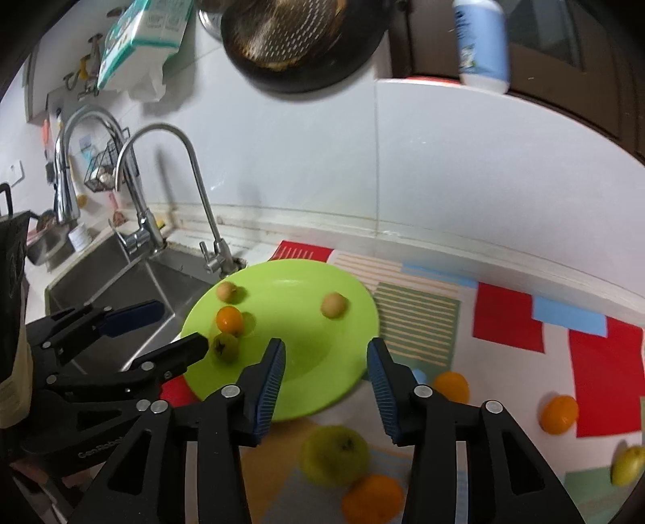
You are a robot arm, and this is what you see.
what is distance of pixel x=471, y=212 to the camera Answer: about 256 mm
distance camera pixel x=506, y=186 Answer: about 215 mm
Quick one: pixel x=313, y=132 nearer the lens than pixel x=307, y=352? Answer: nope
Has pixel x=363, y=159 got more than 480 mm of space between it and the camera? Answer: nope
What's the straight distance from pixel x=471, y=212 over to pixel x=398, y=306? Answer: about 147 mm
